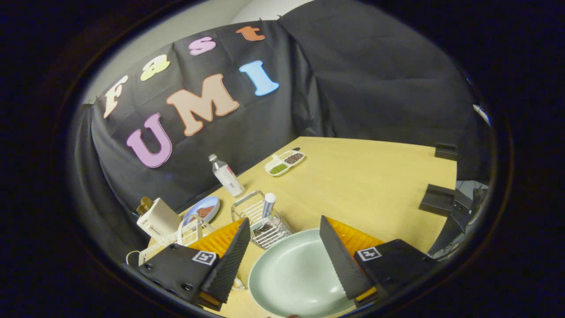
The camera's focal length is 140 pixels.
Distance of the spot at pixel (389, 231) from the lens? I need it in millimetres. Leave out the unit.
189
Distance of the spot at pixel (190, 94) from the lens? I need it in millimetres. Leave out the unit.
638
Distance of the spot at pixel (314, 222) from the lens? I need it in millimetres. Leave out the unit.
297
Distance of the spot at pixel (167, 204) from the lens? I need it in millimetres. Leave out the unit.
673
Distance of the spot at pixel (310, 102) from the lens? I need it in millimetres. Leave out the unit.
970
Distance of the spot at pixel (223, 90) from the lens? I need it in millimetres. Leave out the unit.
739
